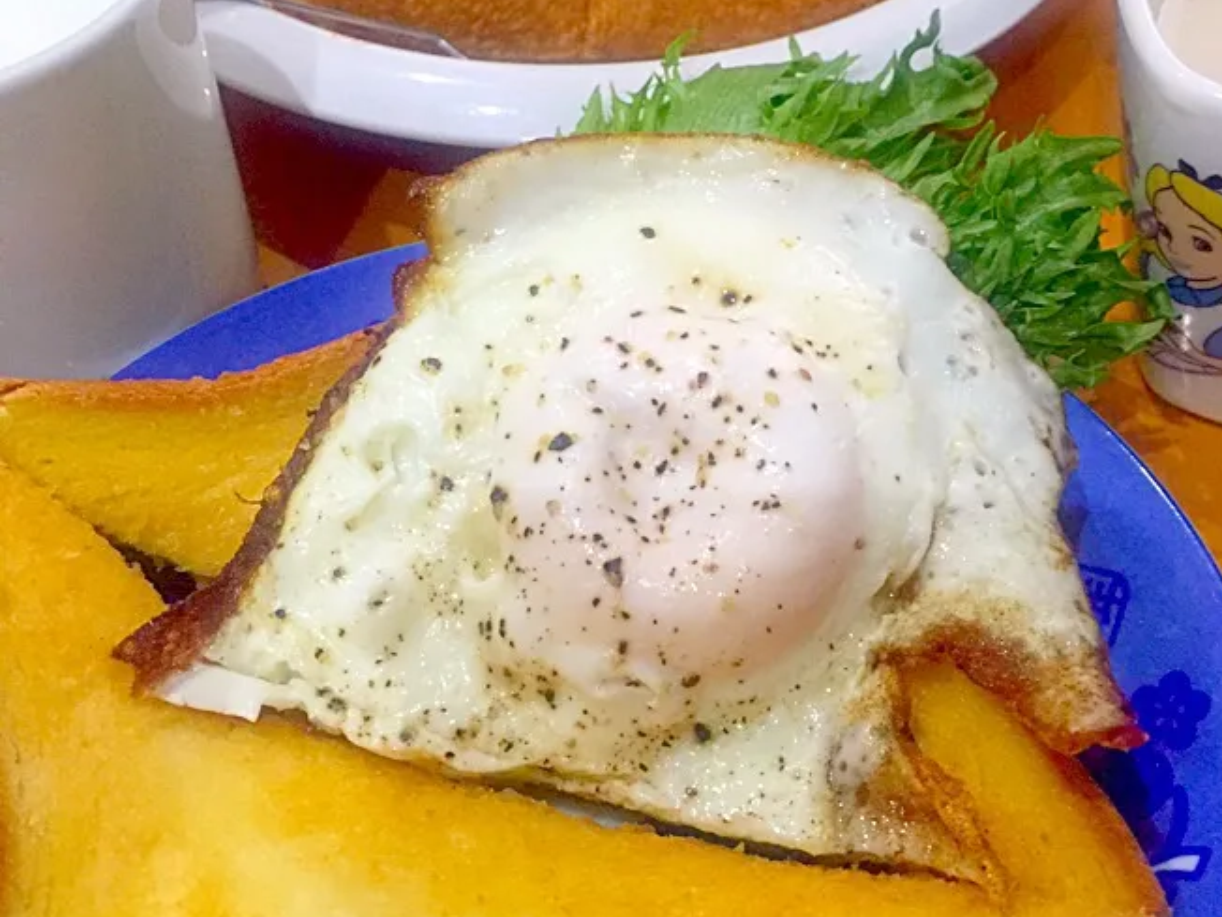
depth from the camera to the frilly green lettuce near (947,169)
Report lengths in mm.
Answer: About 320 mm
